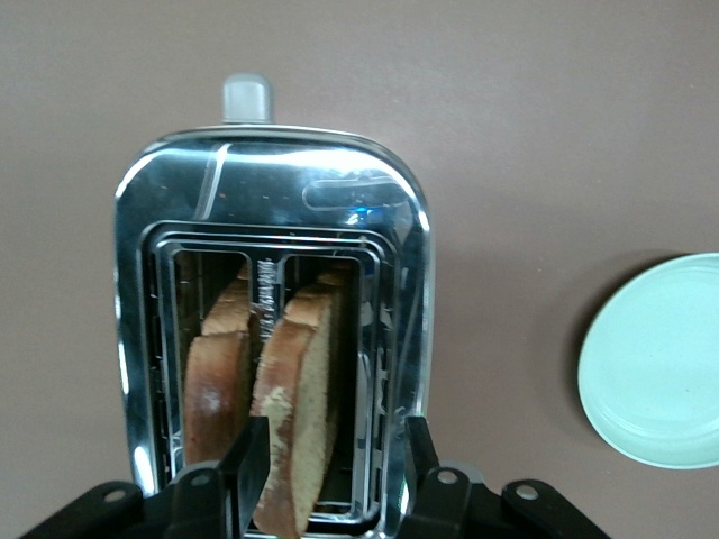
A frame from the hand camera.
**Question:** What depth does the camera see the surface at (x=593, y=396) at?
**Answer:** about 15.4 inches

**Question:** the camera and the surface at (x=312, y=472) more than 3.1 inches apart?
**Answer:** yes

**Question:** Find the depth of the surface at (x=418, y=270).
**Answer:** about 7.7 inches

**Question:** depth from camera for the surface at (x=281, y=97)
**Answer:** about 13.9 inches

**Question:** Depth to the surface at (x=606, y=416), please.
**Answer:** about 15.6 inches

**Question:** Camera distance of the surface at (x=629, y=442)?
**Answer:** about 15.6 inches

**Question:** From this vantage point, how far off is the surface at (x=312, y=121)?
**Answer:** about 14.1 inches

